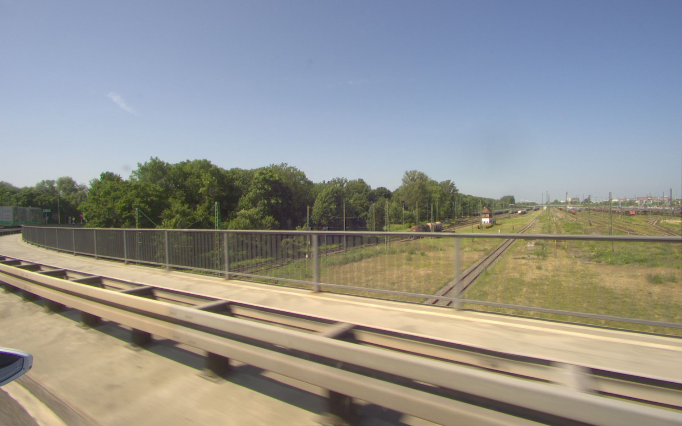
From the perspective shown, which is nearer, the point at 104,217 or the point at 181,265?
the point at 181,265

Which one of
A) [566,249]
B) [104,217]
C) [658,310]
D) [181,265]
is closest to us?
[181,265]

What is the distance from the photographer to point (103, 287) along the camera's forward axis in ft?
15.2

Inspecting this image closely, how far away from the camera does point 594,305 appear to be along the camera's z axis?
113 feet

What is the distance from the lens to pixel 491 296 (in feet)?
126

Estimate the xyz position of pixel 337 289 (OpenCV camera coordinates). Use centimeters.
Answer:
(-48, 841, 4332)

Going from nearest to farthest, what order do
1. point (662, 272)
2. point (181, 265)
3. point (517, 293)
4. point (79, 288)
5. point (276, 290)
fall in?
point (79, 288) → point (181, 265) → point (517, 293) → point (276, 290) → point (662, 272)

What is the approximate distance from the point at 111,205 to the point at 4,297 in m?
68.4

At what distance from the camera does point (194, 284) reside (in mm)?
6772

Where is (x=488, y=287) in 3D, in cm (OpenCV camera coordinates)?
(1781, 794, 4214)

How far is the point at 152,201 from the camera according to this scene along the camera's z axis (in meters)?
76.0

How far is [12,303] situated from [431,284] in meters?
43.8

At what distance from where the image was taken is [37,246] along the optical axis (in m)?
17.1

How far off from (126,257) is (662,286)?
54.7 meters

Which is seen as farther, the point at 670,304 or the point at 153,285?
the point at 670,304

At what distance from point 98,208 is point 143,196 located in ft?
32.5

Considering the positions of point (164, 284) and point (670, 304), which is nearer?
point (164, 284)

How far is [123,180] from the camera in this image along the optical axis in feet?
242

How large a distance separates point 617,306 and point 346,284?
2907cm

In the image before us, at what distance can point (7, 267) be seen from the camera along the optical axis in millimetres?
5687

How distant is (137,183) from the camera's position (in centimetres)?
7387

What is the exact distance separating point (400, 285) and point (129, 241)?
37907mm

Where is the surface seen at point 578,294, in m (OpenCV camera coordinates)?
(26.38, 8.01, 38.79)
